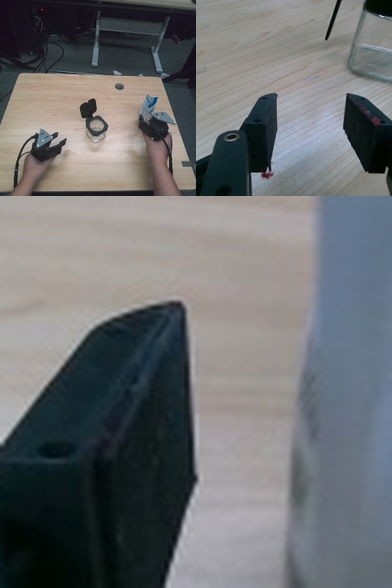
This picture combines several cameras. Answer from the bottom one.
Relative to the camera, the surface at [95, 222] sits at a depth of 273 millimetres.
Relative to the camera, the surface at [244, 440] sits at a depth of 214 millimetres.
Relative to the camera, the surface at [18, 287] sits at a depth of 256 millimetres.
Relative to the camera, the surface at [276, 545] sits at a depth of 194 millimetres.
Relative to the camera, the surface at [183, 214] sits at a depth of 274 millimetres.
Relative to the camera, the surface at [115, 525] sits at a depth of 78 millimetres.
